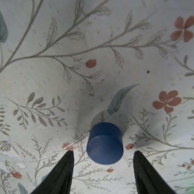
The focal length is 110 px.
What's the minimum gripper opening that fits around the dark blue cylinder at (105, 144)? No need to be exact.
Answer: I'd put it at 3 cm.
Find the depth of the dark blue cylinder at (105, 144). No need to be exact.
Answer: 8 cm or so.
